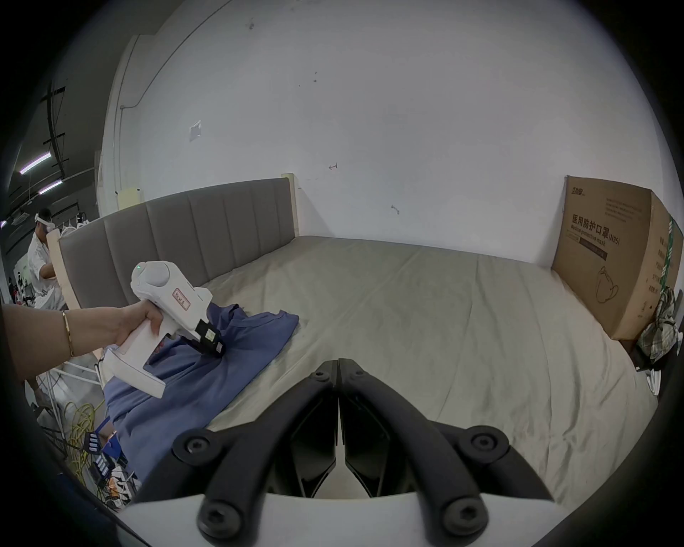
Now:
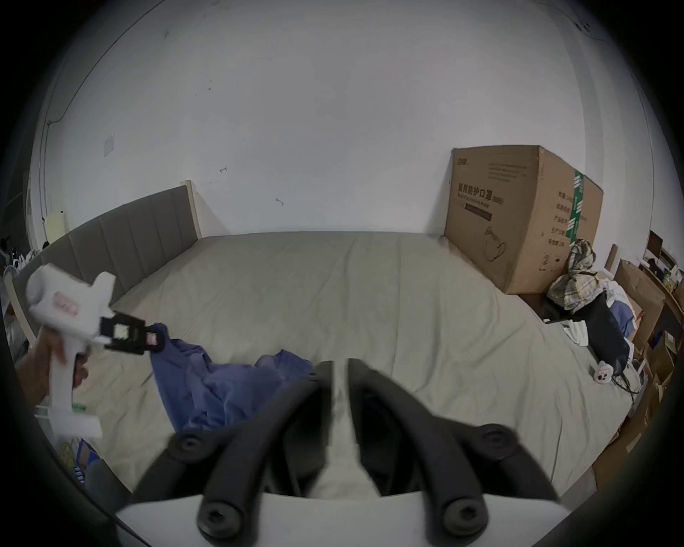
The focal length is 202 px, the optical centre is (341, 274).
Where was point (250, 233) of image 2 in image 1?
[357, 239]
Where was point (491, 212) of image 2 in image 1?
[606, 251]
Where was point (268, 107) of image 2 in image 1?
[386, 107]
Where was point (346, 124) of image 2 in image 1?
[470, 136]
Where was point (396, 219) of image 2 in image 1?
[512, 245]
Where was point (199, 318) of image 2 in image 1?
[324, 335]
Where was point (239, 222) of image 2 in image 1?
[345, 225]
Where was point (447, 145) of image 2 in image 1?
[561, 172]
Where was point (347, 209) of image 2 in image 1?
[466, 228]
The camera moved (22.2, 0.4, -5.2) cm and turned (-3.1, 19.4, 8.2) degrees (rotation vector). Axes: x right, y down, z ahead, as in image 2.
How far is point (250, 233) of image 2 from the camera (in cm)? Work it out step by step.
In image 1: (357, 239)
Lens distortion: too large to triangulate
Depth by eye ~ 107.0 cm
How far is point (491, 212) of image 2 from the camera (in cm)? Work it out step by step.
In image 1: (606, 251)
Lens distortion: too large to triangulate
Depth by eye ~ 60.9 cm
